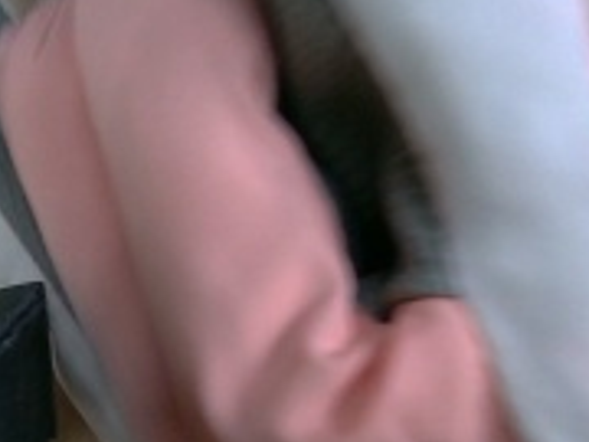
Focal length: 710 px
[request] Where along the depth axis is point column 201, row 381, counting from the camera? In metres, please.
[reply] approximately 0.07 m
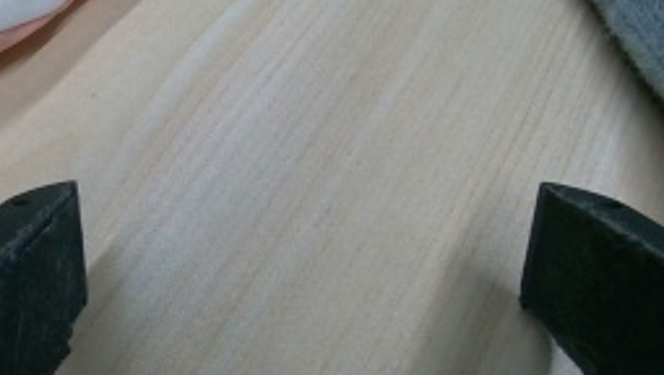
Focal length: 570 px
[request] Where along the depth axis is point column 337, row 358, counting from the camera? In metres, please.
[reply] approximately 0.10 m
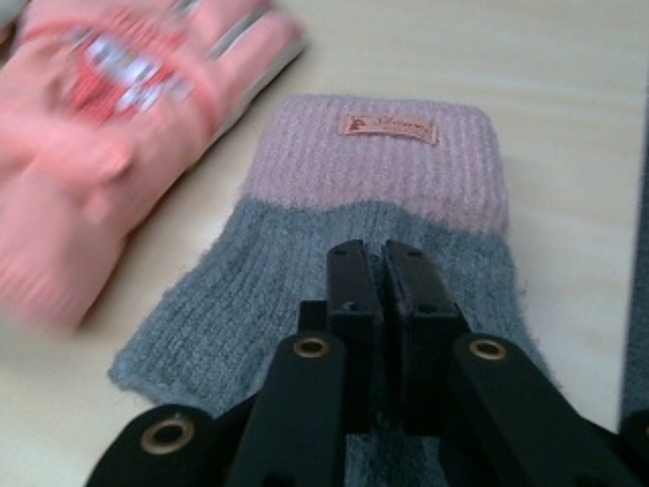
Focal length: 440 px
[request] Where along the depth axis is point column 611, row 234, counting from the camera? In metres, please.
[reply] approximately 0.17 m
